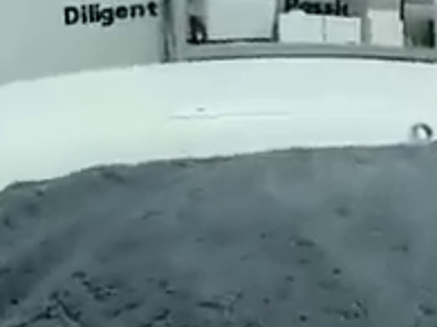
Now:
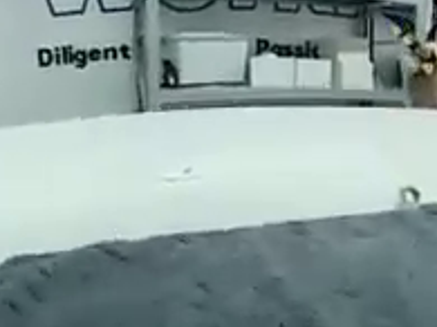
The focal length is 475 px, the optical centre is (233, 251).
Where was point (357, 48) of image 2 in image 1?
[387, 6]
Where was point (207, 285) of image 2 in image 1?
[200, 204]
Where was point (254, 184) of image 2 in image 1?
[265, 121]
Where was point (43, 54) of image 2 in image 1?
[70, 13]
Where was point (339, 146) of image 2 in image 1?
[357, 91]
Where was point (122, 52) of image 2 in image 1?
[149, 9]
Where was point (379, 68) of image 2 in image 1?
[410, 27]
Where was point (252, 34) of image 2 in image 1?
out of view
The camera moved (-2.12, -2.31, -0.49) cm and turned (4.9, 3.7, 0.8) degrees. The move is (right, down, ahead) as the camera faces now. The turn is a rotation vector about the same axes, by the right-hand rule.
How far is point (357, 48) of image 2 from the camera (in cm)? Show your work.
Same point in image 1: (387, 6)
Lens distortion: too large to triangulate
Depth by eye ~ 267.9 cm
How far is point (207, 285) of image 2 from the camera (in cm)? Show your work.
Same point in image 1: (200, 204)
Lens distortion: small
Without the rotation = (200, 204) rotated by (-4.9, -3.7, -0.8) degrees = (169, 245)
Parallax in y = 245 - 285 = -40 px
Pixels from centre = 245 - 251 = -6 px
Depth = (focal length * move down - pixels from centre * move ahead) / parallax = (475 * (-2.31) - (-6) * (-0.49)) / (-40) = (-1097.25 - 2.94) / (-40) = -1100.19 / (-40) = 27.5 cm
